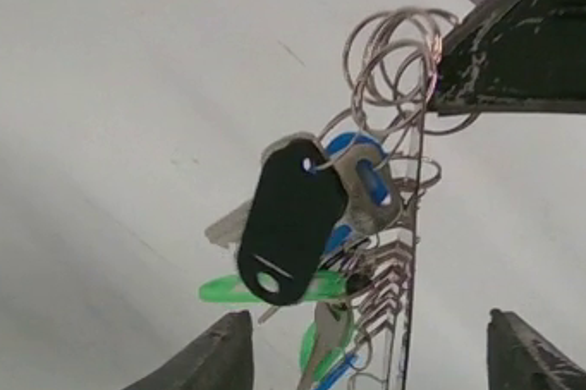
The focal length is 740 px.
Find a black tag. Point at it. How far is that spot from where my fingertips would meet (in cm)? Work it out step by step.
Where the fingertips would meet: pixel (370, 333), depth ≈ 14.9 cm
Black tag: pixel (299, 201), depth ≈ 16.9 cm
Ahead = object depth - fingertip depth = 16.9 - 14.9 = 2.0 cm
Right of the fingertips ≈ -1.6 cm
Down from the fingertips ≈ -2.7 cm
Distance = √(ahead² + right² + down²) = √(2.0² + (-1.6)² + (-2.7)²) = 3.7 cm
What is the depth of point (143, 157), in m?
0.41
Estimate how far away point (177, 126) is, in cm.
43.9
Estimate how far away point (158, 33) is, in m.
0.48
